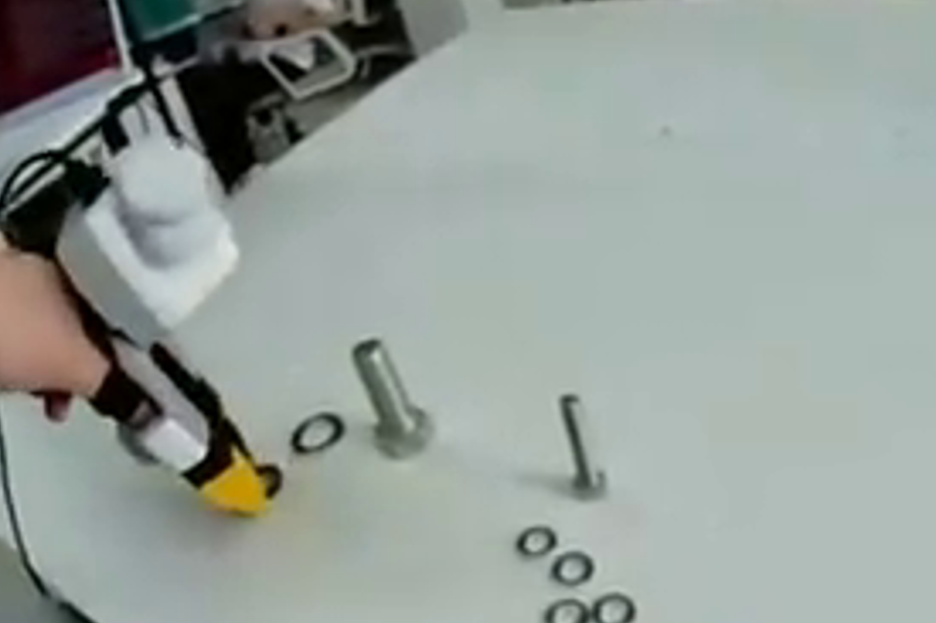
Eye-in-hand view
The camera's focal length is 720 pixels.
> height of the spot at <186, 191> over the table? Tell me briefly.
The spot at <186, 191> is 18.5 centimeters above the table.
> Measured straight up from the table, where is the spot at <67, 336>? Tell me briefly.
The spot at <67, 336> is 15.3 centimeters above the table.
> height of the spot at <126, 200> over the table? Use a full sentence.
Measured up from the table, the spot at <126, 200> is at 19.4 centimeters.
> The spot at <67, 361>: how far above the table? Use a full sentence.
Measured up from the table, the spot at <67, 361> is at 14.5 centimeters.
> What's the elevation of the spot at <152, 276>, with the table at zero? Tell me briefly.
The spot at <152, 276> is 15.9 centimeters above the table.
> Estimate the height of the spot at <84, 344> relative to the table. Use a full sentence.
Relative to the table, the height of the spot at <84, 344> is 14.5 centimeters.
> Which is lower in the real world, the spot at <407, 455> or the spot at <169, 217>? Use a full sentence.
Of the spot at <407, 455> and the spot at <169, 217>, the spot at <407, 455> is lower.
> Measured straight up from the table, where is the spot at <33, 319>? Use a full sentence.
Measured up from the table, the spot at <33, 319> is at 16.9 centimeters.
